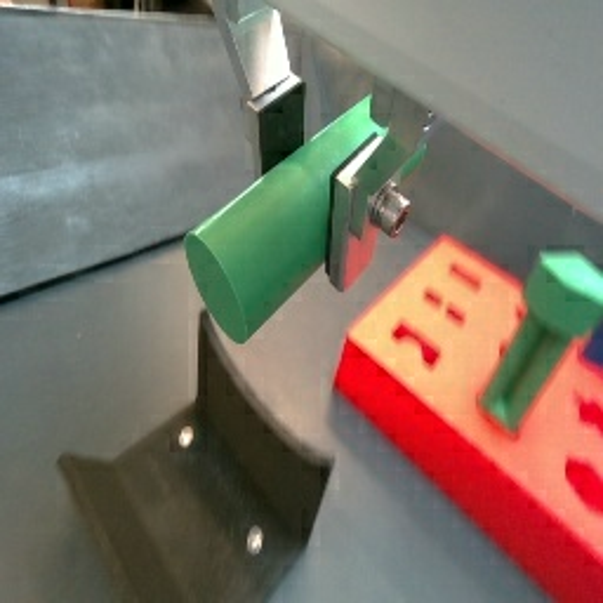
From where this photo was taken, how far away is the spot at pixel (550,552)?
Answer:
~9.8 inches
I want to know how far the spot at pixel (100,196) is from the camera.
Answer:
~15.0 inches
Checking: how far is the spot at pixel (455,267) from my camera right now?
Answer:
~16.8 inches
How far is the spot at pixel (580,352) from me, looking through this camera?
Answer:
~14.3 inches
